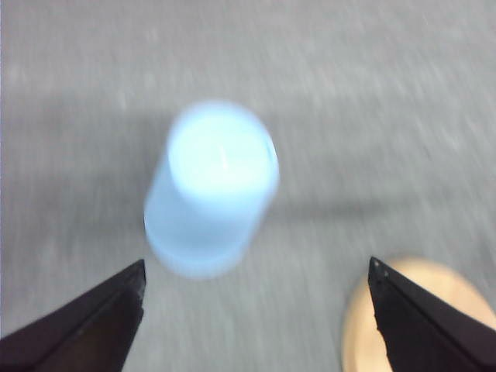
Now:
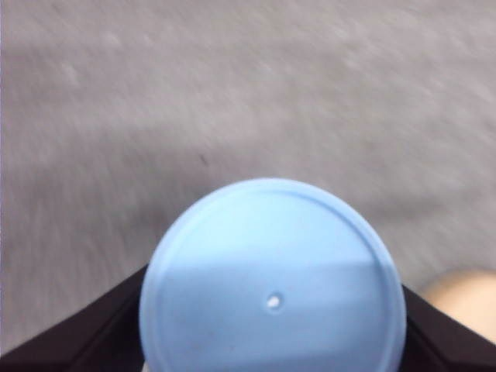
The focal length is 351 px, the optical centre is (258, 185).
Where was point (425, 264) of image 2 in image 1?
[369, 255]
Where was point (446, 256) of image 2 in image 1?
[386, 251]
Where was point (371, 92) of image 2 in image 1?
[332, 131]
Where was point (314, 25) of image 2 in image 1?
[292, 84]
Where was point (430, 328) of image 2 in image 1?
on the gripper
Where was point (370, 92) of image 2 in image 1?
[332, 131]
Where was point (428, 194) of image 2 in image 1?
[373, 205]
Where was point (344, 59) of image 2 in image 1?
[313, 107]
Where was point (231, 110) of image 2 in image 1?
hidden
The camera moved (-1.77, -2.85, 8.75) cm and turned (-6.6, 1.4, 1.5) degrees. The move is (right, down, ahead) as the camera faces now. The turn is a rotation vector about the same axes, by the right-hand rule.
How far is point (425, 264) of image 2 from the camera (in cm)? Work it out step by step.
In image 1: (369, 255)
Lens distortion: small
With the camera's turn undone = (369, 255) rotated by (6.6, -1.4, -1.5) degrees = (359, 211)
Disparity in x = 359 - 425 = -66 px
Pixels from centre = 359 - 258 = 101 px
Depth = (focal length × move right - pixels from centre × move ahead) / disparity = (351 × (-1.77) - 101 × 8.75) / (-66) = (-621.27 - 883.75) / (-66) = -1505.02 / (-66) = 22.8 cm
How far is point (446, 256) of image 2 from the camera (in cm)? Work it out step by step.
In image 1: (386, 251)
Lens distortion: small
With the camera's turn undone = (386, 251) rotated by (6.6, -1.4, -1.5) degrees = (376, 206)
Disparity in x = 376 - 446 = -70 px
Pixels from centre = 376 - 258 = 118 px
Depth = (focal length × move right - pixels from centre × move ahead) / disparity = (351 × (-1.77) - 118 × 8.75) / (-70) = (-621.27 - 1032.5) / (-70) = -1653.77 / (-70) = 23.6 cm
